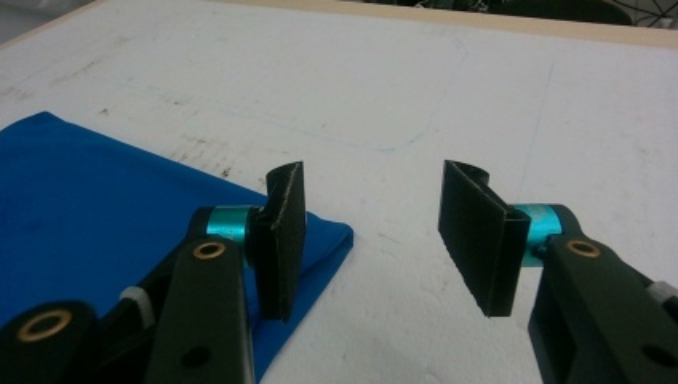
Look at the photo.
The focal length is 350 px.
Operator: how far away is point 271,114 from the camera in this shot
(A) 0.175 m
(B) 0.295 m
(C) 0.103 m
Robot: B
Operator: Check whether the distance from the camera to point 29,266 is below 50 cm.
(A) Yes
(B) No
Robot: A
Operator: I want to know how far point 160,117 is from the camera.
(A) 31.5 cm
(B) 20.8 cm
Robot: A
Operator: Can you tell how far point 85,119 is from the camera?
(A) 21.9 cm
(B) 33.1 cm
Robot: B
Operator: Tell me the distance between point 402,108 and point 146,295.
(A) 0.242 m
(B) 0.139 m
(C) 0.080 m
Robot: A
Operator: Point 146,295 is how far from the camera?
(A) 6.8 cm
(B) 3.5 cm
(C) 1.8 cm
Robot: A
